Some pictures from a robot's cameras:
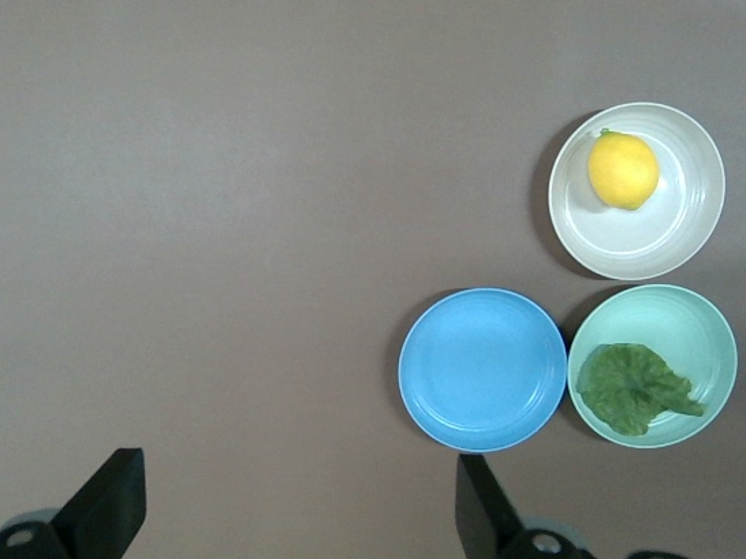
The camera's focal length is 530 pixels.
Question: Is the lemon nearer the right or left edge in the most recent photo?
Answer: right

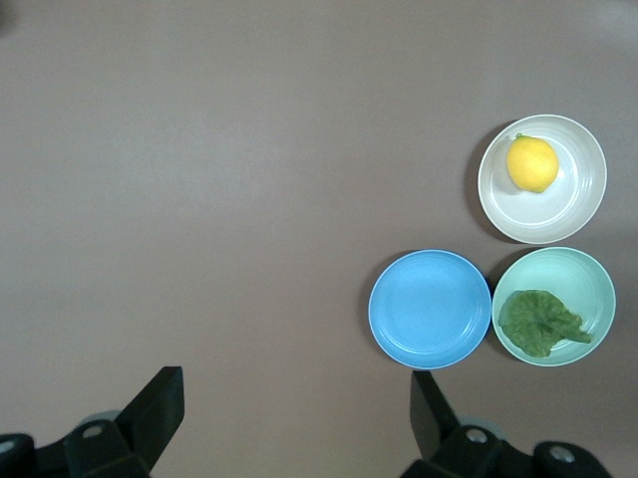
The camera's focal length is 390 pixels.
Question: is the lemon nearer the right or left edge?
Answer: right

